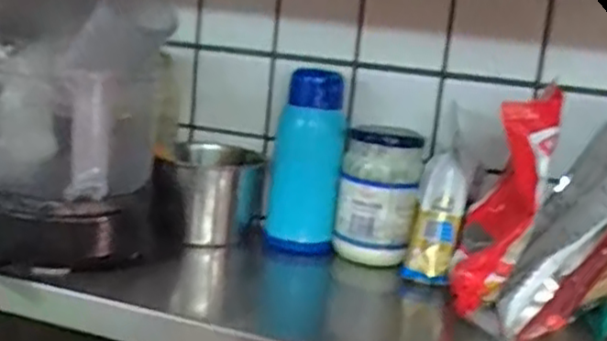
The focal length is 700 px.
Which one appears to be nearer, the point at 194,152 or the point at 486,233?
the point at 486,233

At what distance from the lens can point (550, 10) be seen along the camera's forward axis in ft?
2.361

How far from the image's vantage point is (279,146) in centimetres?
77.3

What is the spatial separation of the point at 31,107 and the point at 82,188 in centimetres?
10.3

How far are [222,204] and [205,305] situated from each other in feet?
0.375

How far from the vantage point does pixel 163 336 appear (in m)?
0.597

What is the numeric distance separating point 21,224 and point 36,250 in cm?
3.3

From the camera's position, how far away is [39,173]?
643mm

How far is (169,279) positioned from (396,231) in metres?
0.248

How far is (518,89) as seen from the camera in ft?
2.434

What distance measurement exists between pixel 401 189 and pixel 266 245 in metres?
0.173

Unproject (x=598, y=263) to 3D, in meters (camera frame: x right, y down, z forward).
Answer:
(0.246, 0.078, 0.577)

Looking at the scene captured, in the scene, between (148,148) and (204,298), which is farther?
(204,298)

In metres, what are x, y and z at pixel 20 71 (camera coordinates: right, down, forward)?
(-0.250, -0.088, 0.617)

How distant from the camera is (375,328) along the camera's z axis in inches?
29.31

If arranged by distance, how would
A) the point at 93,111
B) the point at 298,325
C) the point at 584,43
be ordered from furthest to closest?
the point at 298,325
the point at 584,43
the point at 93,111

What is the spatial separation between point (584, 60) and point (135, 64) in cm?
45.5

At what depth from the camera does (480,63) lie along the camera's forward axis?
29.80 inches

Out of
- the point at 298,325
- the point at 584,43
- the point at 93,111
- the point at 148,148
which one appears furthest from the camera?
the point at 298,325

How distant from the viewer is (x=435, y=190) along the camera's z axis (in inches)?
27.51

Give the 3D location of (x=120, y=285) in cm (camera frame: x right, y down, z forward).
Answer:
(-18.0, 11.3, 68.5)

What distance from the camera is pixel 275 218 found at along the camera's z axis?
2.592 feet
